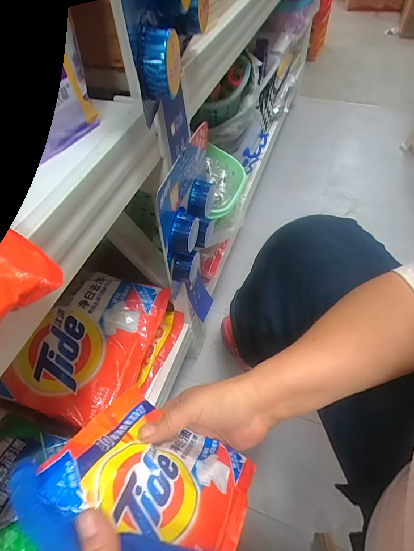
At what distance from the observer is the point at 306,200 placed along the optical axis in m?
1.131

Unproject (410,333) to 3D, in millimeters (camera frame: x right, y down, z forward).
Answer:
(178, 51, 289)

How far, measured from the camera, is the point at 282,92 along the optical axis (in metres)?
1.203

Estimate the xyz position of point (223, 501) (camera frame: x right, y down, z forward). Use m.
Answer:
(0.015, 0.200, 0.290)

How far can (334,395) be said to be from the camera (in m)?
0.318

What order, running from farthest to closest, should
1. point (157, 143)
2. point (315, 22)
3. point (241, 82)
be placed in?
point (315, 22) → point (241, 82) → point (157, 143)

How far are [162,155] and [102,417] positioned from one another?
0.953 ft

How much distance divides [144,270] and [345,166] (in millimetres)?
1039

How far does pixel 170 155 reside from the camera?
0.389m

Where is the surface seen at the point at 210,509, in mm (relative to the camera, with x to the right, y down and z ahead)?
(3, 196, 274)

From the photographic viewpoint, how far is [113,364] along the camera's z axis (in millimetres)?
530

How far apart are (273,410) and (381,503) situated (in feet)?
0.496

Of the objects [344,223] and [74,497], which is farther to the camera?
[344,223]

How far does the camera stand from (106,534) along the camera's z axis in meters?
0.220

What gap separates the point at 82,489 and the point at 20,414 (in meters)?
0.354

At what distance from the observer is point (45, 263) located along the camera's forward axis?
198 mm

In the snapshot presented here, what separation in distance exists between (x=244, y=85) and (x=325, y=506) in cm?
87.0

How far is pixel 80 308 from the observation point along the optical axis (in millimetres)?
553

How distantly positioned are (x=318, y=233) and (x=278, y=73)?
2.957 ft

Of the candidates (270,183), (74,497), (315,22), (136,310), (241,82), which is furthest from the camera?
(315,22)

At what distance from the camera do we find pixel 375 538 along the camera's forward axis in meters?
0.315

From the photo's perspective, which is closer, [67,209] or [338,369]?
[67,209]

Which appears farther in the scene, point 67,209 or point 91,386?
point 91,386
